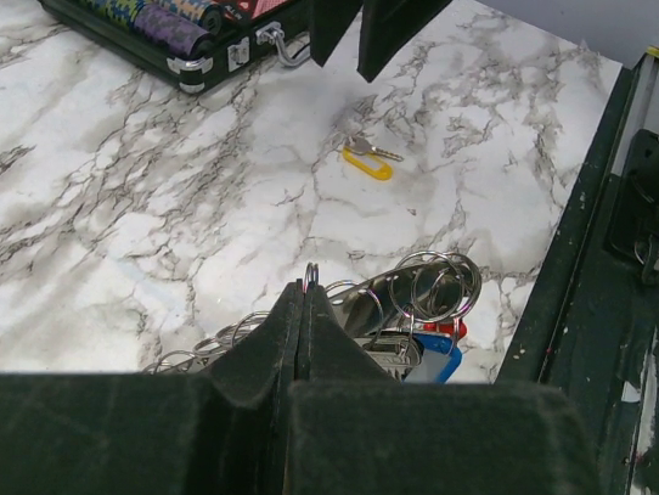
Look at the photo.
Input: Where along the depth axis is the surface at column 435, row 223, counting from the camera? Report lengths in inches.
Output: about 15.1 inches
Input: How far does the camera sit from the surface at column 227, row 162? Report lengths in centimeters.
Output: about 38.6 centimeters
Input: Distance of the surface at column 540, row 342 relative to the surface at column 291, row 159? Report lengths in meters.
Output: about 0.238 meters
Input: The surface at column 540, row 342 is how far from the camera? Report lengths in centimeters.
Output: about 33.6 centimeters
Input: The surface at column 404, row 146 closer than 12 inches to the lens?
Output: no
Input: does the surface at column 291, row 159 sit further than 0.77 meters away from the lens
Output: no
